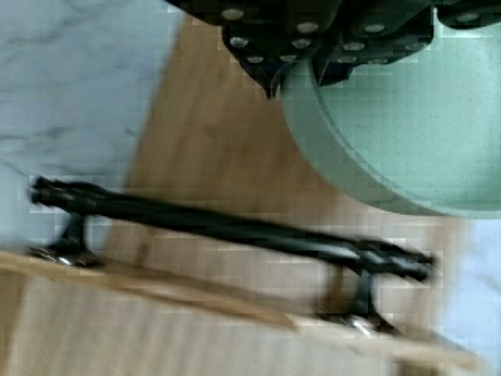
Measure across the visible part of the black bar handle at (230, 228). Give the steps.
Physical size ≈ 30.6 cm
Endpoints: (31, 190), (432, 268)
Size in pixels = √((432 - 31)² + (268 - 190)²) = 409 px
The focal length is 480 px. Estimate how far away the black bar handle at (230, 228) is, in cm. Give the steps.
Depth = focal length · physical size / size in pixels = 480 · 30.6 / 409 = 35.9 cm
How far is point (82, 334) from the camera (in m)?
0.432
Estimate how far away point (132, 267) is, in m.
0.425
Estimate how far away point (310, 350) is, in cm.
40.7
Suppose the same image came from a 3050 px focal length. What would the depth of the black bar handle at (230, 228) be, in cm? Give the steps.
Depth = focal length · physical size / size in pixels = 3050 · 30.6 / 409 = 228.2 cm
